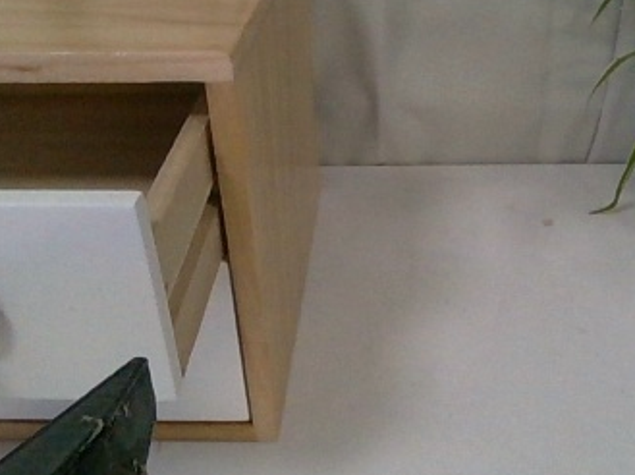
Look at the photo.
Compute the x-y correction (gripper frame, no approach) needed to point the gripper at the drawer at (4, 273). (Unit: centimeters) left by 12.4, down by 6.3
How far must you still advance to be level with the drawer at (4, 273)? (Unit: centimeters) 11.2
